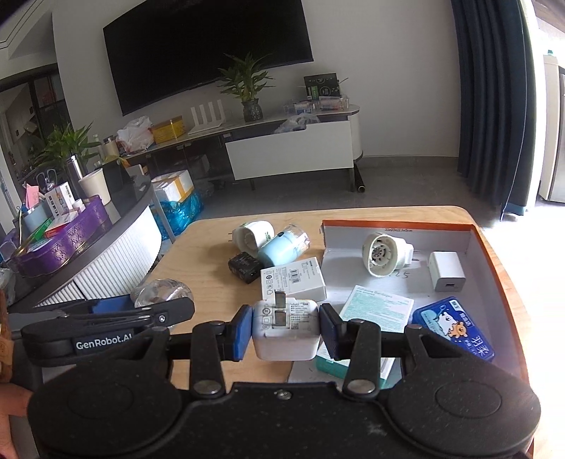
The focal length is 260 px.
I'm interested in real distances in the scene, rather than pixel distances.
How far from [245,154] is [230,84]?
452 mm

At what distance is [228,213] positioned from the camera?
144.3 cm

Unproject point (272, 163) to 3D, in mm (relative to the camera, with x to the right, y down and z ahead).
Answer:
(-61, -414, 1251)

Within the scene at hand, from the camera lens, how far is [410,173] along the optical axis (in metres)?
1.473

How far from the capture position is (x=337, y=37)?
113.4 centimetres

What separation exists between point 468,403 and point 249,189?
1.677 metres

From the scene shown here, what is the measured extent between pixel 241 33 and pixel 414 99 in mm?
1101

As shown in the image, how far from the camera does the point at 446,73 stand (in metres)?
1.101

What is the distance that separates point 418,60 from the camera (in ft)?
3.643

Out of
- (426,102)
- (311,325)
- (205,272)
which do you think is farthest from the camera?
(426,102)

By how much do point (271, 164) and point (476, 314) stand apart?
116.2 centimetres

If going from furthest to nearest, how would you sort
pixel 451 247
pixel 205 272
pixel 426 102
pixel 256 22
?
pixel 426 102 > pixel 256 22 > pixel 205 272 > pixel 451 247

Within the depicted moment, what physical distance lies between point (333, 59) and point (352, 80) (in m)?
0.172

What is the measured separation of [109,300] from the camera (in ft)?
0.658

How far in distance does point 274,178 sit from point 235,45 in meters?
0.925

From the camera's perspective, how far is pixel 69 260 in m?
0.430

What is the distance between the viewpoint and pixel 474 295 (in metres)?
0.267

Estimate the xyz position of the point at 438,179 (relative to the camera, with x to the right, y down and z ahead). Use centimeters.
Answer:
(92.3, -40.8, 135.3)

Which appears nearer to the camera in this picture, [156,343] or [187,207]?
[156,343]

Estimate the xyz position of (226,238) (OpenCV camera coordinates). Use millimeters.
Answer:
(-108, -16, 485)

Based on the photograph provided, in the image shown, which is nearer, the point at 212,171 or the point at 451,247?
the point at 451,247

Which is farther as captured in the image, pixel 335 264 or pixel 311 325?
pixel 335 264

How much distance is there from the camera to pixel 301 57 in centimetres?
121.7
